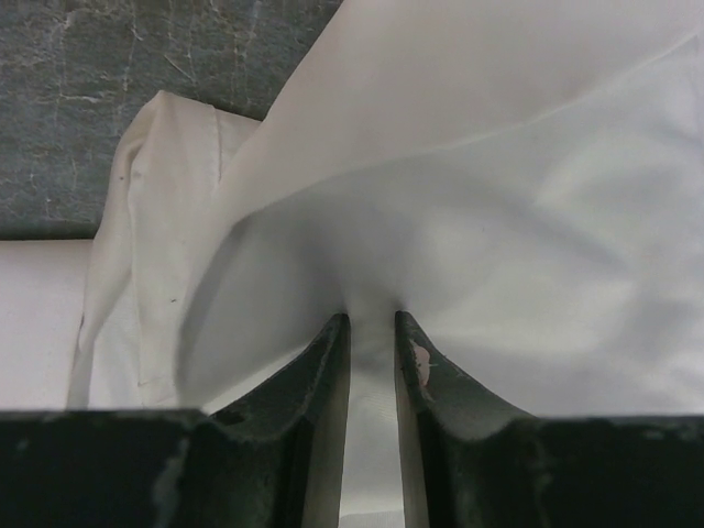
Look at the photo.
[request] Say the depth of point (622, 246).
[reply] That's 14.6 cm.
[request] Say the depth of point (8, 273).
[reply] That's 13.6 cm.
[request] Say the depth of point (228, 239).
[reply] That's 13.8 cm.
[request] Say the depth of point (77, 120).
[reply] That's 13.4 cm.
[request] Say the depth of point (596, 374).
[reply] That's 15.1 cm.
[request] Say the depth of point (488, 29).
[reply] That's 13.6 cm.
